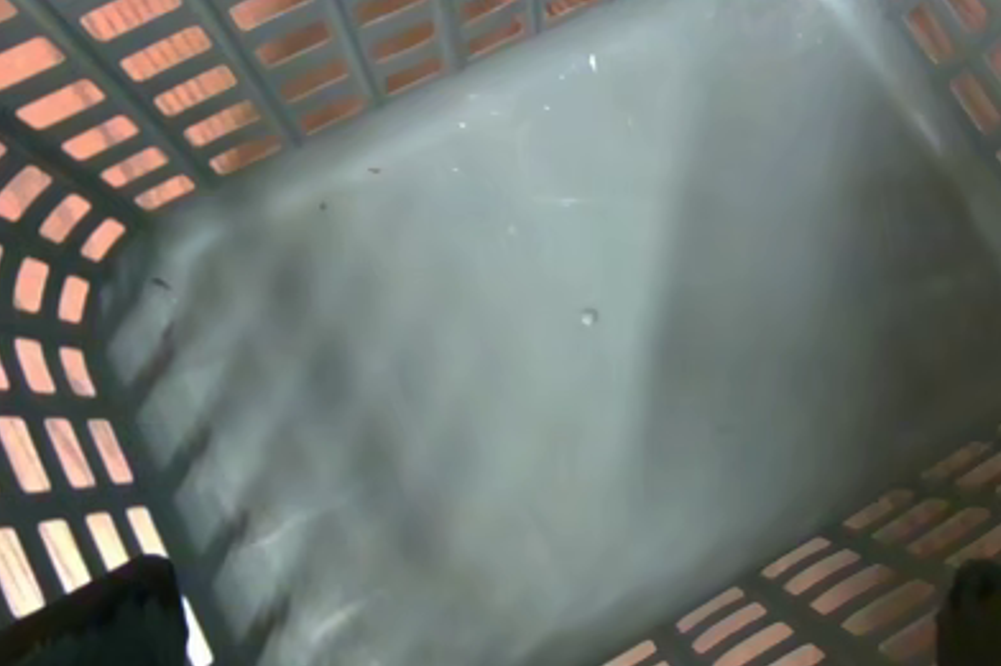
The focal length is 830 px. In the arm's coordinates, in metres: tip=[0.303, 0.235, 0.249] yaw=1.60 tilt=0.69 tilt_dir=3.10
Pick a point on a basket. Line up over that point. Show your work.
Basket: at (961, 3)
Going straight down, the gripper lands at: (514, 534)
Offset right in the picture ≈ 0.168 m
Offset up in the picture ≈ 0.202 m
Picture right, in the arm's axes = (cos(yaw), sin(yaw)) = (cos(1.60), sin(1.60)) = (-0.029, 1.000)
Picture up, in the arm's axes = (-sin(yaw), cos(yaw)) = (-1.000, -0.029)
Move = offset right * picture right + offset up * picture up = 0.168 * (-0.029, 1.000) + 0.202 * (-1.000, -0.029) = (-0.207, 0.162) m
Goal = tip + move = (0.303, 0.235) + (-0.207, 0.162) = (0.096, 0.397) m
Length of the move = sqrt((-0.207)^2 + 0.162^2) = 0.263 m
Lined up before moving (within 0.02 m)? 0.263 >= 0.02, so no
